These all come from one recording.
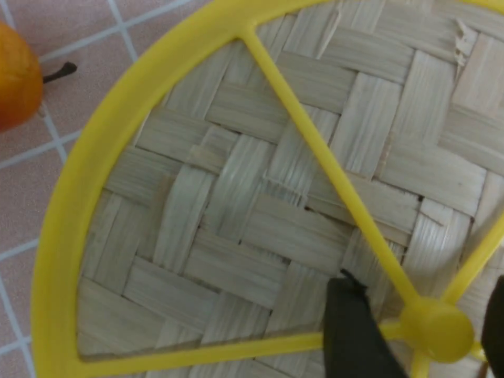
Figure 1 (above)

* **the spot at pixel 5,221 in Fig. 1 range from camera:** 22.1 centimetres
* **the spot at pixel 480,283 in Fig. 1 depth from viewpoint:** 13.5 centimetres
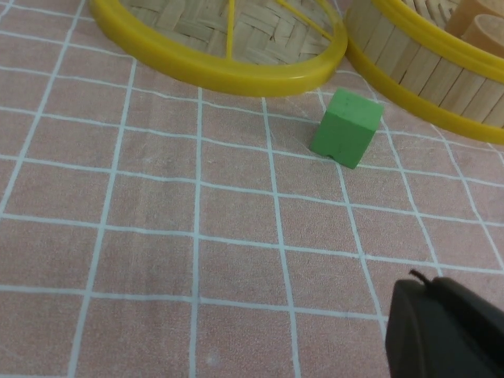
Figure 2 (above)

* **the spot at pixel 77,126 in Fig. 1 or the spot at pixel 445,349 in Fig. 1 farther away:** the spot at pixel 77,126 in Fig. 1
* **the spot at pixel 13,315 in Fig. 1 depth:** 21.8 centimetres
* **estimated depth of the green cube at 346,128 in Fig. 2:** 30.9 centimetres
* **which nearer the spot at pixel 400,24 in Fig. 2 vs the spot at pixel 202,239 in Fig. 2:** the spot at pixel 202,239 in Fig. 2
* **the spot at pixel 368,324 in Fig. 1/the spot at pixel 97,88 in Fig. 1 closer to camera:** the spot at pixel 368,324 in Fig. 1
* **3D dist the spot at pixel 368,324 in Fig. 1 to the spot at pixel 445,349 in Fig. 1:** 3.4 centimetres
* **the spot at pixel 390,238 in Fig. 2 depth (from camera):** 28.5 centimetres
